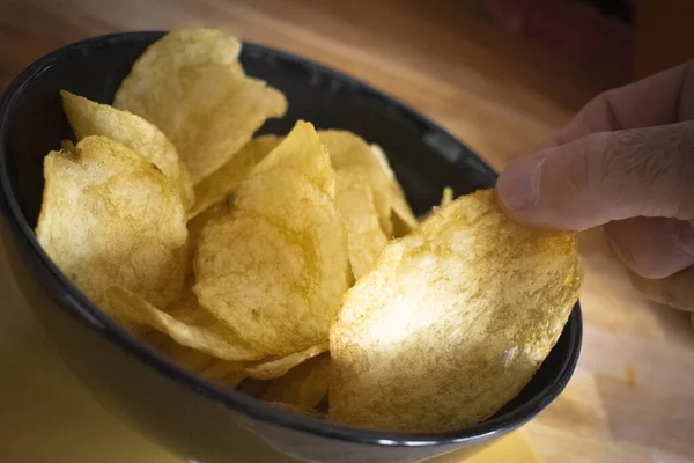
the golden potato chip at 450,320 span across:
43 mm
object length the golden potato chip at 450,320:
65 mm
the golden potato chip at 450,320 distance from lens:
250 mm
